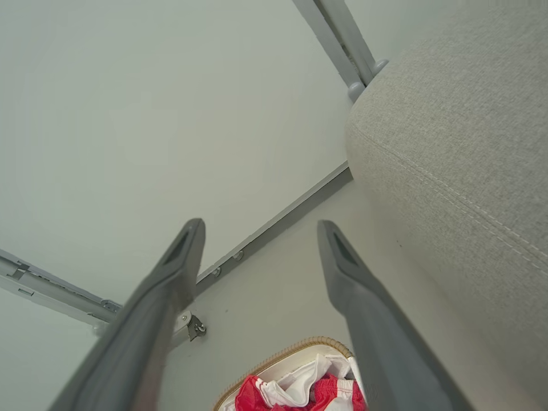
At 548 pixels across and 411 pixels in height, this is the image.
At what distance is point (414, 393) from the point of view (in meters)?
0.052

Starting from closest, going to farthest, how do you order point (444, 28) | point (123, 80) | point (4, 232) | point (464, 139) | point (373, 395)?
1. point (373, 395)
2. point (464, 139)
3. point (444, 28)
4. point (123, 80)
5. point (4, 232)

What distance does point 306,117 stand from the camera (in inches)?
28.20

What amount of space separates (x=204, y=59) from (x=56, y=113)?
0.357 metres

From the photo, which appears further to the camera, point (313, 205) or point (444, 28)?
point (313, 205)

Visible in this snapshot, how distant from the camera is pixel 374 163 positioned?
1.172ft

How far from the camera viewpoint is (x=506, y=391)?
379mm

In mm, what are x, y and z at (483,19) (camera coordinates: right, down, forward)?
(215, -191, 303)

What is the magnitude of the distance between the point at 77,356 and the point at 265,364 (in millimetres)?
595

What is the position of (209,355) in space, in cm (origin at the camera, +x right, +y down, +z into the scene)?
(-19.0, 44.8, 78.0)

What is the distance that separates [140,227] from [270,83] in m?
0.533

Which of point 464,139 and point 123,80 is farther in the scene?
point 123,80

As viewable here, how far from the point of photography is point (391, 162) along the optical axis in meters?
0.321

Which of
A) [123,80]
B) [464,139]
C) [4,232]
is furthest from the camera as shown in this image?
[4,232]

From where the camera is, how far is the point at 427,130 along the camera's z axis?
0.283 meters

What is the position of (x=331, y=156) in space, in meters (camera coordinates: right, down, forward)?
(0.155, -0.132, 0.784)

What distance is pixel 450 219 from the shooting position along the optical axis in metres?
0.245

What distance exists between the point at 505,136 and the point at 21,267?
111.2cm

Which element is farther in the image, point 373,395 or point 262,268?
point 262,268

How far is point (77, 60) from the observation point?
21.81 inches

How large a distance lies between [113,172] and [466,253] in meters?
0.742

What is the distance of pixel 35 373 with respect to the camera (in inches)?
22.84

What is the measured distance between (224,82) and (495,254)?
23.63 inches
